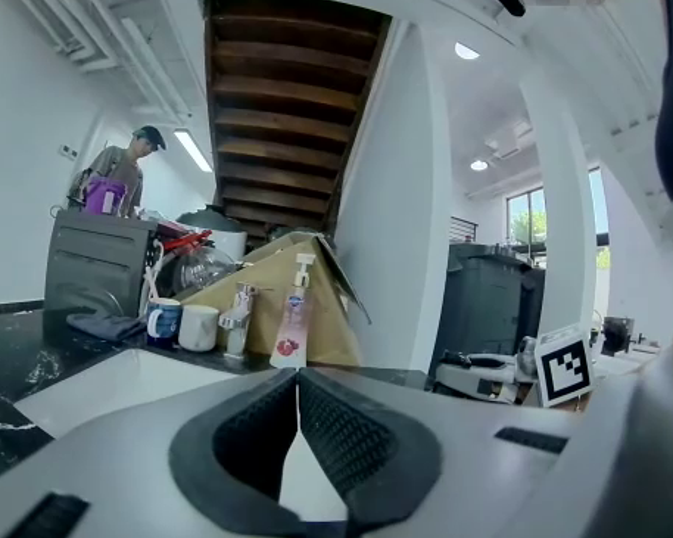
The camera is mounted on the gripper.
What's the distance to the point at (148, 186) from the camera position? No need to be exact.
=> 2.2 m
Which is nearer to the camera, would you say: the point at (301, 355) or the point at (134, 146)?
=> the point at (301, 355)
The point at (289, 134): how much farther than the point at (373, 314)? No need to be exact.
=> 0.4 m
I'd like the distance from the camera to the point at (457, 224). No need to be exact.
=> 4.7 m
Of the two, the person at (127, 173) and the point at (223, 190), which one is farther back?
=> the point at (223, 190)
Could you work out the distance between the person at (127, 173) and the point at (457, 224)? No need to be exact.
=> 5.5 m
